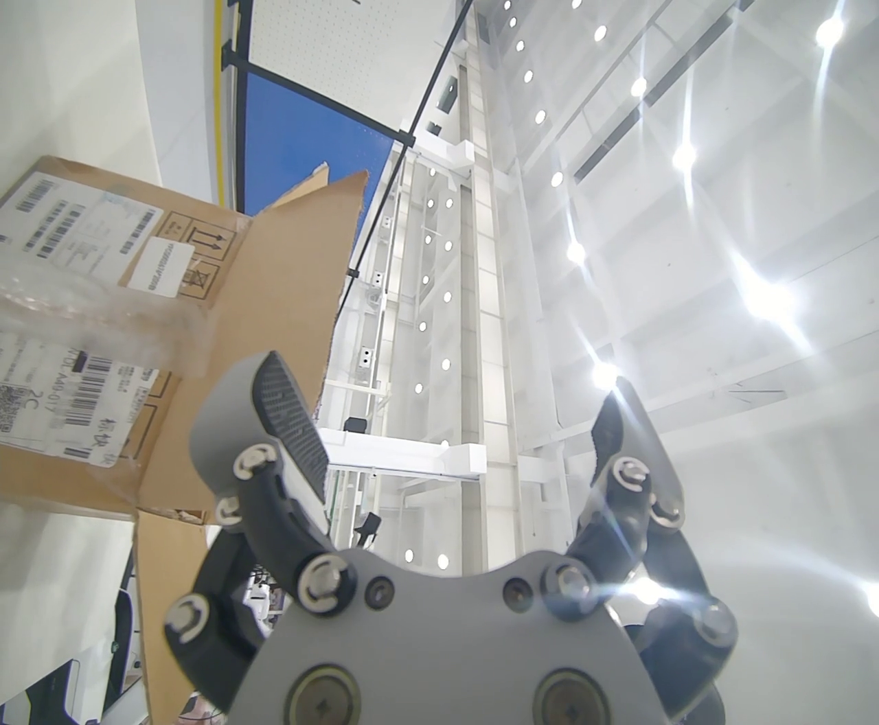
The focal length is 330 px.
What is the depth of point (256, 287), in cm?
21.7
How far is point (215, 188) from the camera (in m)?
2.206
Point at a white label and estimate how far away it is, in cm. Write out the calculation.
Pixel: (160, 270)
Opposite edges: (140, 258), (183, 275)
Span in the image = √((183 - 140)² + (275 - 258)²) = 46 px
Real span ≈ 3.1 cm
Depth = focal length · real span / span in the image = 330 · 3.1 / 46 = 22.2 cm
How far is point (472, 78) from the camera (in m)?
6.519
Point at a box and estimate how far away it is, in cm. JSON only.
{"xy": [266, 275], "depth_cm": 21.8}
